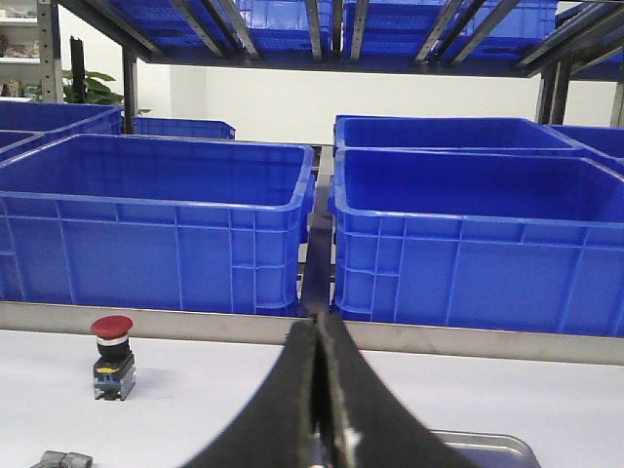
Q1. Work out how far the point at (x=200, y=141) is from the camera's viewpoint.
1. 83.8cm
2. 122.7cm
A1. 1

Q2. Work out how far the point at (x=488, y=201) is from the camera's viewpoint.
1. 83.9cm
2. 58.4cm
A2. 1

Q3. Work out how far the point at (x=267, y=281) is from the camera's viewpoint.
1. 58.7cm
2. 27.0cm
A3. 1

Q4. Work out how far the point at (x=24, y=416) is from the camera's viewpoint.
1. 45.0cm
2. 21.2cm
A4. 1

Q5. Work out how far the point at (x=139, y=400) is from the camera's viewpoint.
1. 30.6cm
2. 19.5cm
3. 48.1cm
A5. 3

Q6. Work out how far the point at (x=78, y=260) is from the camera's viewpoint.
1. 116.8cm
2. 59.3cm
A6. 2

